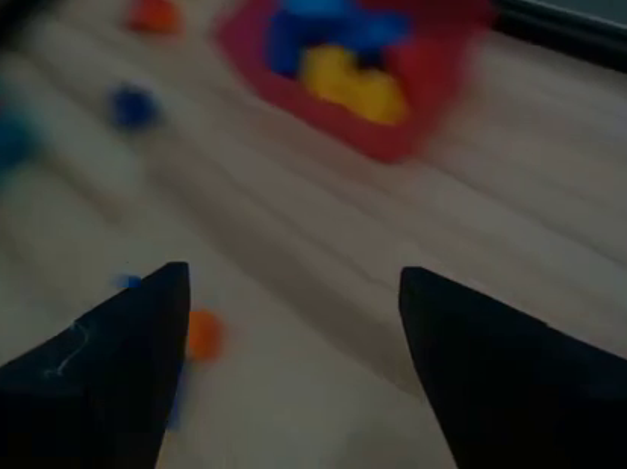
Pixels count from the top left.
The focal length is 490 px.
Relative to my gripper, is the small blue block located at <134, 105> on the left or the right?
Left, judging by the image.

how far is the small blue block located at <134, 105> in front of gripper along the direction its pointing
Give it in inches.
That'd be 14.2 inches.

